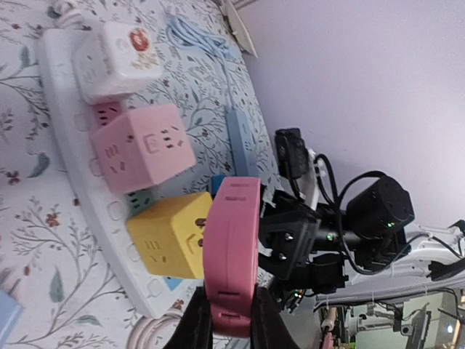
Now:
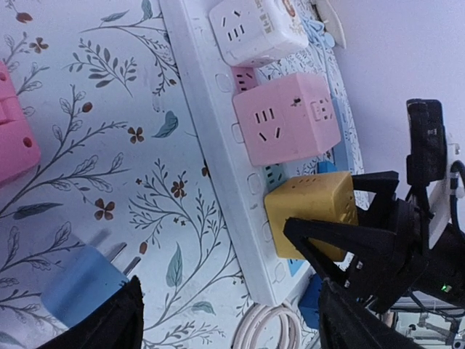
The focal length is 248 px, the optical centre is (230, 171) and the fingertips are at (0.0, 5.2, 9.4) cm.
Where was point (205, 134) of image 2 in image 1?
[71, 170]
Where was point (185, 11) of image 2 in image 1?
[50, 60]
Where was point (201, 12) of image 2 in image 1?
[66, 57]
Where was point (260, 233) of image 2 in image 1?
[126, 254]
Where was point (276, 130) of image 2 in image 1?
[120, 164]
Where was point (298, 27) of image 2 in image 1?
[147, 61]
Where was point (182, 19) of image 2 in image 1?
[48, 67]
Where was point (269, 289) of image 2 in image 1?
[144, 303]
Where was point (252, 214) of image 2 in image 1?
[114, 238]
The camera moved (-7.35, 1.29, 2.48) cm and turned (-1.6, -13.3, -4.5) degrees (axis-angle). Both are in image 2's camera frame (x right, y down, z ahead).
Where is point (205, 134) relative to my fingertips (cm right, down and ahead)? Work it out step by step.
Same point in image 1: (71, 170)
Lens distortion: too large to triangulate
Depth by eye ~ 18.9 cm
Right of the camera = (x - centre x) * depth / focal length = (205 - 230) * 18.9 / 248 = -1.9 cm
Down from the camera = (y - centre y) * depth / focal length = (134 - 171) * 18.9 / 248 = -2.8 cm
From the fingertips = (right, down, depth) - fingertips = (-1.9, -2.8, 18.9) - (0.0, 5.2, 9.4) = (-1.9, -8.0, 9.5) cm
Is that point where the fingertips would close? no
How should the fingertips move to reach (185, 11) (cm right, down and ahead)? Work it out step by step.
Same point in image 1: (50, 60)
Lens distortion: too large to triangulate
Depth by eye ~ 16.8 cm
Right of the camera ~ -3.6 cm
Down from the camera ~ -12.7 cm
From the fingertips = (right, down, depth) - fingertips = (-3.6, -12.7, 16.8) - (0.0, 5.2, 9.4) = (-3.6, -17.9, 7.4) cm
Is that point where the fingertips would close? no
